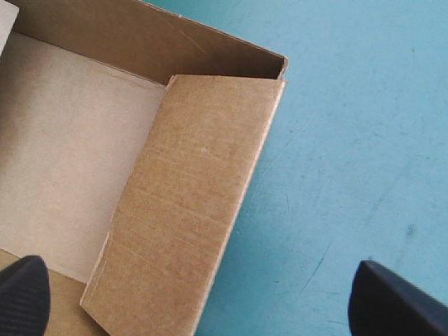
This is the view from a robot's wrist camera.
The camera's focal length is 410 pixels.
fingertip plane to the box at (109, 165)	22.0 centimetres.
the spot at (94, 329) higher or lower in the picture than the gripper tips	Lower.
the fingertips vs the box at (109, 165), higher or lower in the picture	Lower.
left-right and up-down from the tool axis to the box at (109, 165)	Left by 7.4 centimetres, then down by 3.6 centimetres.
